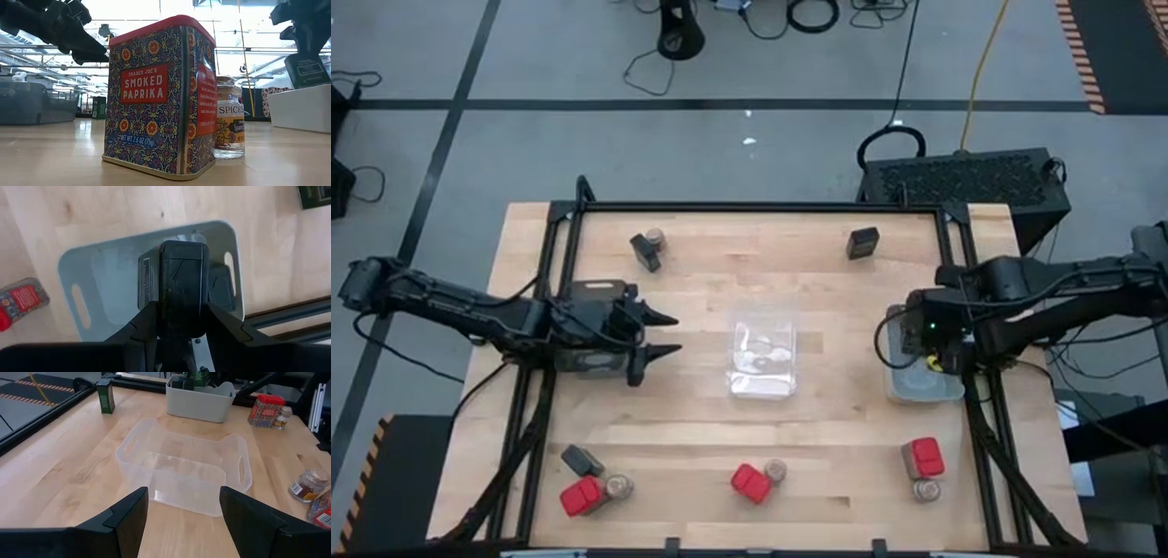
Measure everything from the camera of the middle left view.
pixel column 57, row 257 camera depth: 0.24 meters.
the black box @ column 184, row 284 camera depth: 0.10 meters.
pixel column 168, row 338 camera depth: 0.09 meters.
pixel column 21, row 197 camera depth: 0.22 meters.
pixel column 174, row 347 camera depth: 0.24 meters.
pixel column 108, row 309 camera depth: 0.27 meters.
